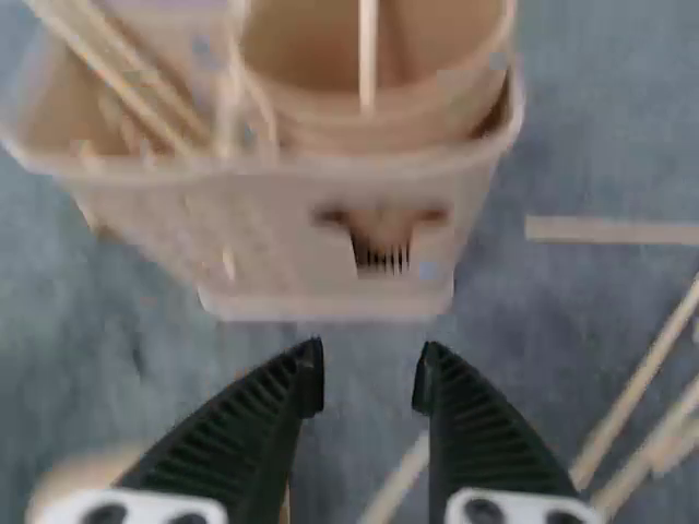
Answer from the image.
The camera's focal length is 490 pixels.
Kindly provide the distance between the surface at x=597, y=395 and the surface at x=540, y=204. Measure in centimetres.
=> 10.6 cm
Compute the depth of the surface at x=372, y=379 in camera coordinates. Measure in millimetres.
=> 253 mm
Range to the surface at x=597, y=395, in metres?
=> 0.240 m
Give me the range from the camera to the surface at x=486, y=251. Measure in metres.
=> 0.273 m
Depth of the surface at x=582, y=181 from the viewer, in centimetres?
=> 28.4 cm
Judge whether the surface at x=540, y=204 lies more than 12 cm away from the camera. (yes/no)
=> yes
